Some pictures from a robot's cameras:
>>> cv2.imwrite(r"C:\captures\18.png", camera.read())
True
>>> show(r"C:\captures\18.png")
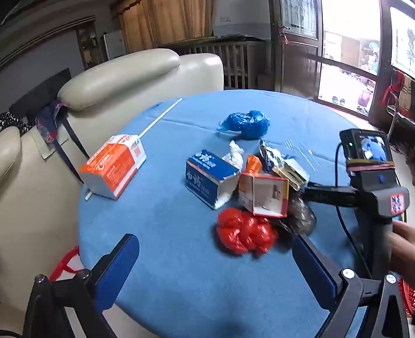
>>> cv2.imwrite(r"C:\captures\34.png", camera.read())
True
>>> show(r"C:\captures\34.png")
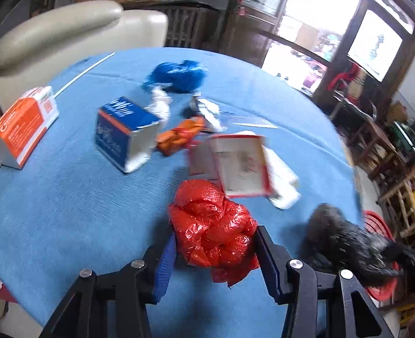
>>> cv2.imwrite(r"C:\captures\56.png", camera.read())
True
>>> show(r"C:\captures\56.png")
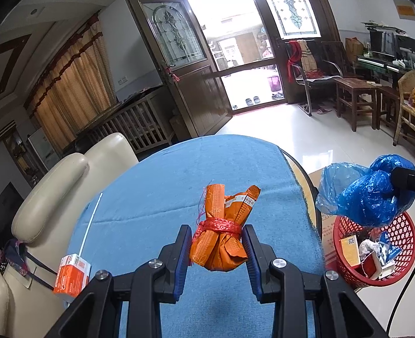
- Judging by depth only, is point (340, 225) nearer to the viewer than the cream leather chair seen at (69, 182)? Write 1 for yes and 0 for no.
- 1
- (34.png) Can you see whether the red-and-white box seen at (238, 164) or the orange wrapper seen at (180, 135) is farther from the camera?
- the orange wrapper
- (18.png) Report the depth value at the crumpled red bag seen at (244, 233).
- 20.0 centimeters
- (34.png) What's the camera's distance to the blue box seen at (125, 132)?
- 16.8 centimeters
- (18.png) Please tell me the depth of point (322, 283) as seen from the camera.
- 5.8 centimeters
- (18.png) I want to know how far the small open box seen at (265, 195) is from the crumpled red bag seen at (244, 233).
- 5.2 centimeters
